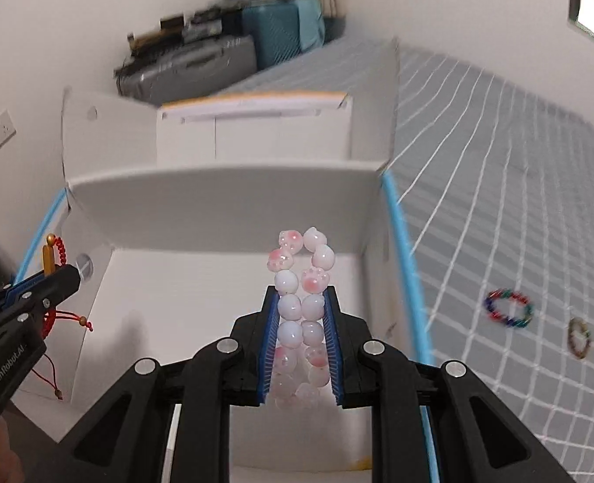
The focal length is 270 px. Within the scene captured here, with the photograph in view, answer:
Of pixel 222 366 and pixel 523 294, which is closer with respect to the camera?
pixel 222 366

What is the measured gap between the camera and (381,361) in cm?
6.9

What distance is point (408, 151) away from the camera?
0.44 meters

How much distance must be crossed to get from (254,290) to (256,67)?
2.732 feet

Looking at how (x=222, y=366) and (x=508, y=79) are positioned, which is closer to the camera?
(x=222, y=366)

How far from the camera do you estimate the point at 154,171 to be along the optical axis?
0.678 ft

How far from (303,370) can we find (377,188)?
15.6cm

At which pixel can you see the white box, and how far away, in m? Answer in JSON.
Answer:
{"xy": [226, 189], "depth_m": 0.222}

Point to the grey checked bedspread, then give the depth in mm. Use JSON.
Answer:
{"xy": [515, 163], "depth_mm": 424}

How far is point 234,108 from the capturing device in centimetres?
39.1

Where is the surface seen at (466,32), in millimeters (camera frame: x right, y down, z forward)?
(639, -785, 631)

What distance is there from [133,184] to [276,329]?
20.2cm

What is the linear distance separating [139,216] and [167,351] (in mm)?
141

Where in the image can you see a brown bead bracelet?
(580, 337)

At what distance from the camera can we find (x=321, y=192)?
220 millimetres

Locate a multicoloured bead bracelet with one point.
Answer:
(509,303)

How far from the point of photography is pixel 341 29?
3.109 feet

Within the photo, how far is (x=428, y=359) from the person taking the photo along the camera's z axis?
11.4cm

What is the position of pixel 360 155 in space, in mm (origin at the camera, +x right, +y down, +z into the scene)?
(80, -109, 324)

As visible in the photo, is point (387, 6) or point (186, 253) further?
point (387, 6)

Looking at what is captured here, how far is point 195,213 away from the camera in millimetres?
247
